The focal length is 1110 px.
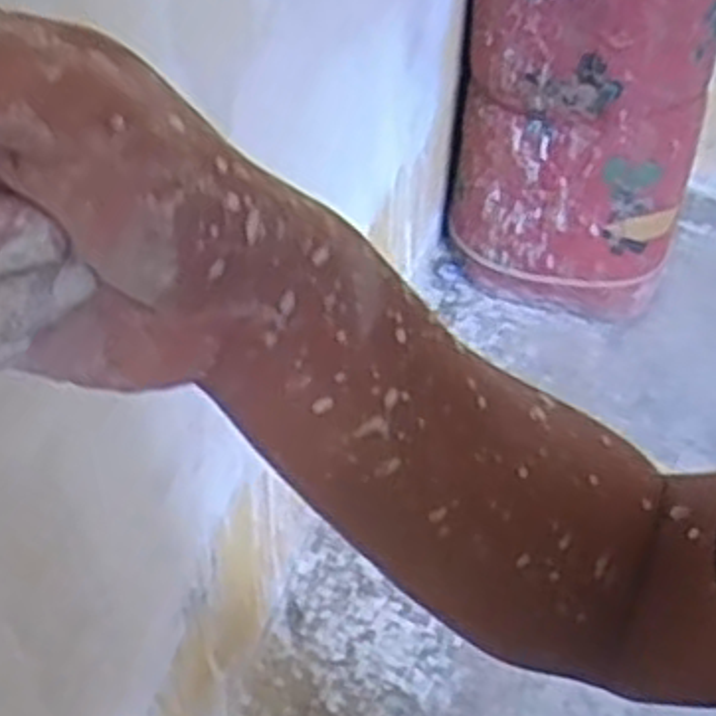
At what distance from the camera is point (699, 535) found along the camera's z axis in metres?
0.377

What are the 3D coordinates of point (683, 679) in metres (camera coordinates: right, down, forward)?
(0.116, 0.115, 0.399)

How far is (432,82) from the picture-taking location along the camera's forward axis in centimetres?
150.7

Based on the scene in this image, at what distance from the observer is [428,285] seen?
1948 millimetres

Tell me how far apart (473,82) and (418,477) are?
56.81 inches

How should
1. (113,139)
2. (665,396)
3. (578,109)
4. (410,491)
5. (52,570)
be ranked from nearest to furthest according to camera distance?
1. (113,139)
2. (410,491)
3. (52,570)
4. (578,109)
5. (665,396)

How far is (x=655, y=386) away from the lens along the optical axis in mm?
1835

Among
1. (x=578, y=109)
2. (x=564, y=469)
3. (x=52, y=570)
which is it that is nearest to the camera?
(x=564, y=469)

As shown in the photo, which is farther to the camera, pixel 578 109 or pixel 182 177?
pixel 578 109

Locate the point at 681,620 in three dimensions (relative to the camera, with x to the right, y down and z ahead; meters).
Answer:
(0.110, 0.089, 0.377)

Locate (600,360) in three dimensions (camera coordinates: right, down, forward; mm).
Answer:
(404, 5, 1843)

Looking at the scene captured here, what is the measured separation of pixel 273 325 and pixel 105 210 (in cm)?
6.3

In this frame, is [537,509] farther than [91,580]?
No

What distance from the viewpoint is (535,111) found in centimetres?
167.6

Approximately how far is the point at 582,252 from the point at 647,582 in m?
1.492

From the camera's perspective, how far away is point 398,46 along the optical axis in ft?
4.478

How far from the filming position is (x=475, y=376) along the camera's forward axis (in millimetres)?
337

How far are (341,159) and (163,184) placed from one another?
1239 millimetres

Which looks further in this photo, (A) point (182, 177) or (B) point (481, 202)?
(B) point (481, 202)

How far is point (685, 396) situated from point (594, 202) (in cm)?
36.1

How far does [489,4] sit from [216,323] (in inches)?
56.46

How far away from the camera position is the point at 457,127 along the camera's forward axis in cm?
172.3

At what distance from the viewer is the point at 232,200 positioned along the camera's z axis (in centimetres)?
23.8
